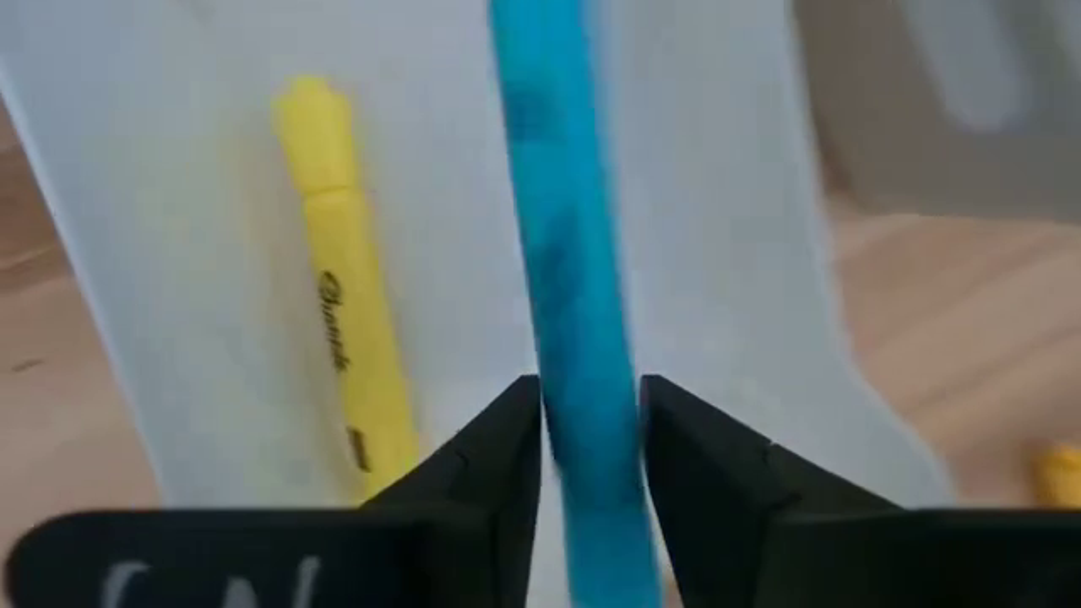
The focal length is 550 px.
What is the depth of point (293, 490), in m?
0.156
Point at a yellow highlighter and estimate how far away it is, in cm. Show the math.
Pixel: (313, 108)
Edges: (318, 291), (380, 277)
Size in pixels = sqrt((380 - 318)^2 + (291 - 277)^2) = 64 px
Actual size: about 1.6 cm
Depth = focal length * actual size / size in pixels = 550 * 1.6 / 64 = 13.8 cm
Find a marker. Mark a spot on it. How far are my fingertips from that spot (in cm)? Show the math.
Where the fingertips would meet: pixel (595, 404), depth: about 11.0 cm
Marker: pixel (537, 26), depth: about 8.0 cm
Forward = object depth - fingertip depth = 8.0 - 11.0 = -3.0 cm
Right of the fingertips: about -1.1 cm
Down from the fingertips: about -6.1 cm
Total distance = sqrt(forward^2 + right^2 + down^2) = sqrt((-3.0)^2 + (-1.1)^2 + (-6.1)^2) = 6.9 cm
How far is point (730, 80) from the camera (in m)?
0.174
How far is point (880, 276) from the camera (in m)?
0.196
